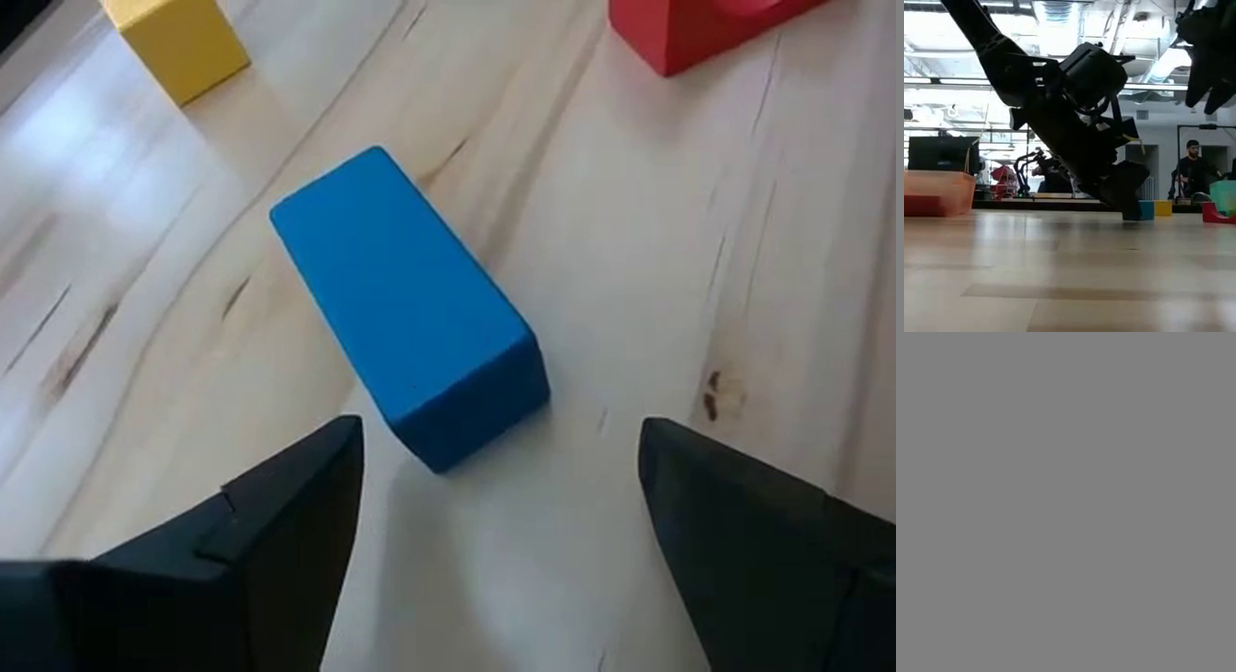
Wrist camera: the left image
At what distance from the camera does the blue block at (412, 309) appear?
10.9 cm.
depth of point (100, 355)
16.1 cm.
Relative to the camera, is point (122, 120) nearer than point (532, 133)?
No.
